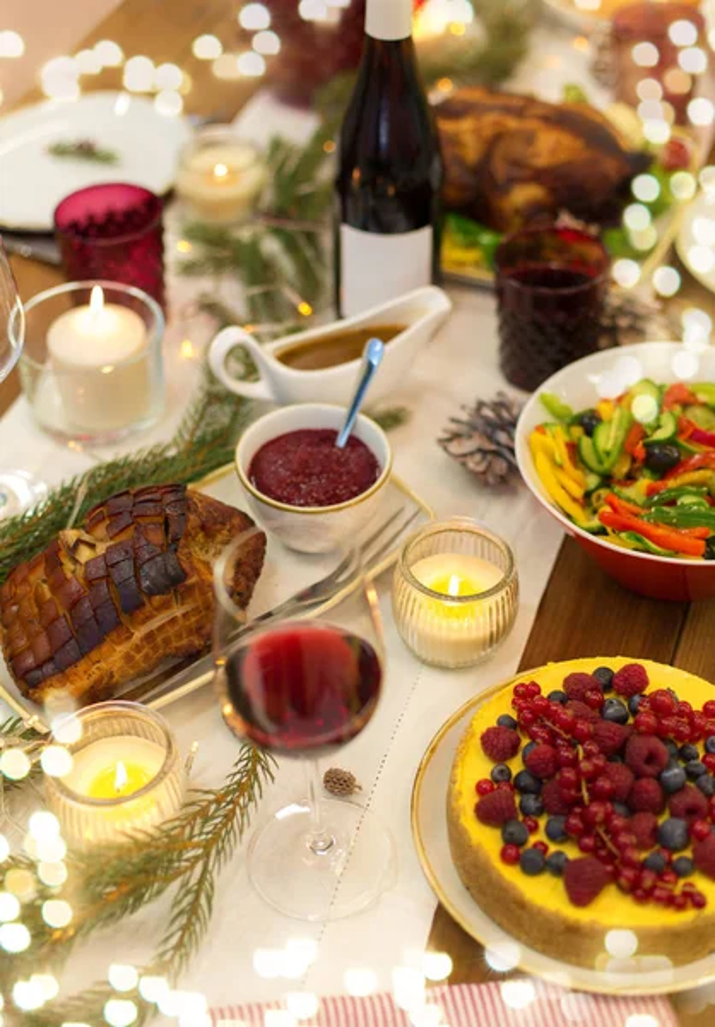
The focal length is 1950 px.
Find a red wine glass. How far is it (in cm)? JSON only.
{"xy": [307, 728], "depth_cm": 95.7}
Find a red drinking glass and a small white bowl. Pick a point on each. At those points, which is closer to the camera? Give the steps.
Red drinking glass: at (548, 300), depth ≈ 130.8 cm
Small white bowl: at (312, 517), depth ≈ 109.1 cm
Depths: 109.1 < 130.8
Answer: small white bowl
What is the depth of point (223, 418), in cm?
132.7
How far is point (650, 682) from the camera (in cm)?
108.9
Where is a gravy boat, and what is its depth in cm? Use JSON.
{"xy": [342, 373], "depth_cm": 128.6}
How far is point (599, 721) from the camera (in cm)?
105.1
